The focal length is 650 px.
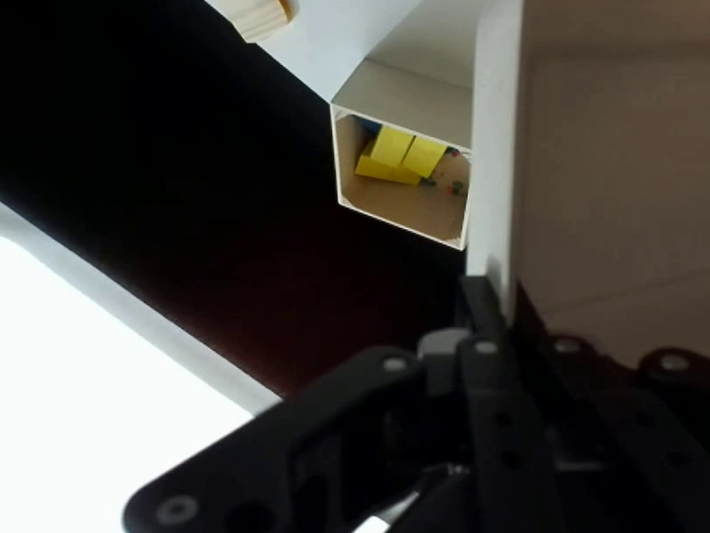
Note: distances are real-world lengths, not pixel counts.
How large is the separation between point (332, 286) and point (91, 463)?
479 mm

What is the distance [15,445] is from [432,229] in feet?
2.542

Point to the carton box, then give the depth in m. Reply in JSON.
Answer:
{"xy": [682, 168], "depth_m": 0.217}

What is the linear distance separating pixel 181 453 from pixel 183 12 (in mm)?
739

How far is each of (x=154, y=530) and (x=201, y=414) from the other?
1.113m

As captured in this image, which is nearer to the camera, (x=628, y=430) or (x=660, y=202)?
(x=628, y=430)

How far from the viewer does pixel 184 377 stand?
45.04 inches

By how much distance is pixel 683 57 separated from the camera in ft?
0.669

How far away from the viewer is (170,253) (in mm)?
1094

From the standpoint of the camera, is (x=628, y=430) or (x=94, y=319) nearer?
(x=628, y=430)

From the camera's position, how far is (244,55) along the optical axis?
1059 mm

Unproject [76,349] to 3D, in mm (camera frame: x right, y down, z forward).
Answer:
(-457, 136, 1076)

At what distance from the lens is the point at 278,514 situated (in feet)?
0.286

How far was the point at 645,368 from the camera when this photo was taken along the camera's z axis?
120mm

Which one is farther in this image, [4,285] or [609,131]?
[4,285]

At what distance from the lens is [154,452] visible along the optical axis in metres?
1.096

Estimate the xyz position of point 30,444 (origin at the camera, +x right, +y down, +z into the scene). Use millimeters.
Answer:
(-499, 273, 1013)

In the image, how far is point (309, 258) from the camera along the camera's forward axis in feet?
3.683
